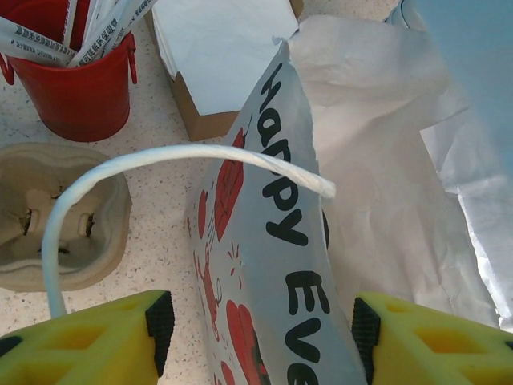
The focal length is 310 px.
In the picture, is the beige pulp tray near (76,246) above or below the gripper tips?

In the picture, the beige pulp tray near (76,246) is above the gripper tips.

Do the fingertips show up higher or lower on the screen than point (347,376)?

The fingertips are higher in the frame.

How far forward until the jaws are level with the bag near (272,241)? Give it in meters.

0.025 meters in the pointing direction.

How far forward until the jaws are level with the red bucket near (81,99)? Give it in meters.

0.204 meters in the pointing direction.

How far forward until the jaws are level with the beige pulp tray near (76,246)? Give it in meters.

0.137 meters in the pointing direction.

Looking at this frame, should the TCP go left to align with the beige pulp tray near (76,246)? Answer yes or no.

Yes.

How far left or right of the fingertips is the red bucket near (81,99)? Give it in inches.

6.2 inches to the left.

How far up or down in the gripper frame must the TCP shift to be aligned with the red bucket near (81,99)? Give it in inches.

The gripper's vertical error to the red bucket near (81,99), expressed in its own frame, is 0.9 inches up.

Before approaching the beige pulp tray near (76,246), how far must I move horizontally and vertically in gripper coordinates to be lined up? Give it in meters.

You'd move 0.152 meters to the left and 0.083 meters down.

